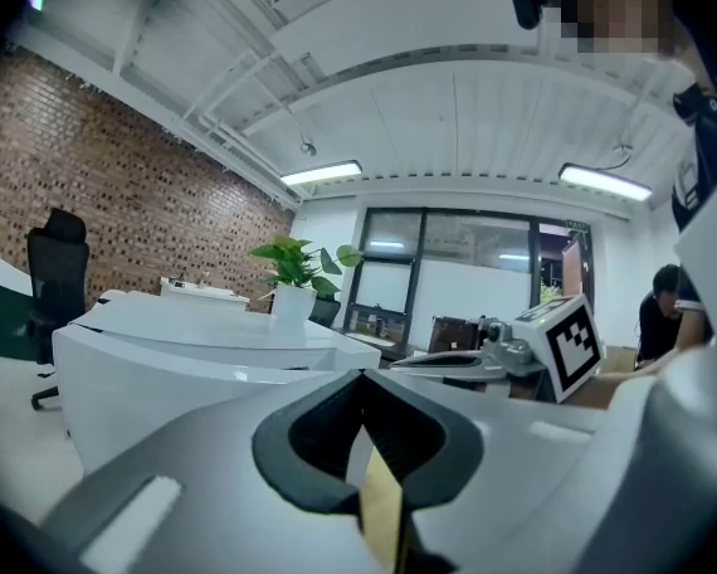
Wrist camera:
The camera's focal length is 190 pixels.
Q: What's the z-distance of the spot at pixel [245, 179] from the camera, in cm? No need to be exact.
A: 240 cm
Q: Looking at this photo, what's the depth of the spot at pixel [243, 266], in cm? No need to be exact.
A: 264 cm
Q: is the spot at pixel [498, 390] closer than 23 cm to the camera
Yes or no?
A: yes
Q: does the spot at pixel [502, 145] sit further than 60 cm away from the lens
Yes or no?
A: yes
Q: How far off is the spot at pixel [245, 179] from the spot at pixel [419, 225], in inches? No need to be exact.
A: 107 in
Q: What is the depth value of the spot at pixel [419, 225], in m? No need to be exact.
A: 2.66 m
